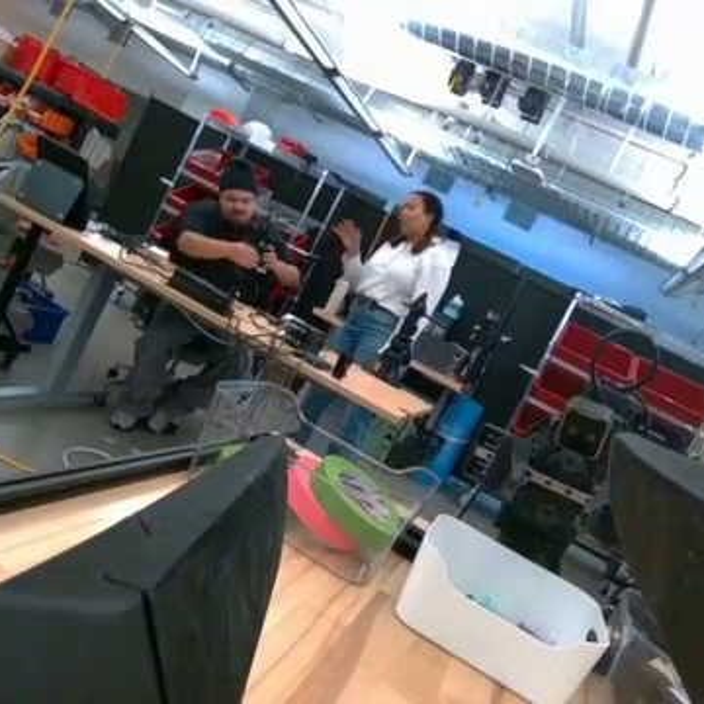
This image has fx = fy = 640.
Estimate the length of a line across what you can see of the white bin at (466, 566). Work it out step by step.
Actual size ≈ 18.4 cm
Edge pixels: (414, 563), (591, 666)
Size in the image = √((591 − 414)² + (666 − 563)²) = 205 px
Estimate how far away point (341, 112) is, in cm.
520.2
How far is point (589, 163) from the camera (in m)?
4.505
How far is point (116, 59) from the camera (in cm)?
455.8
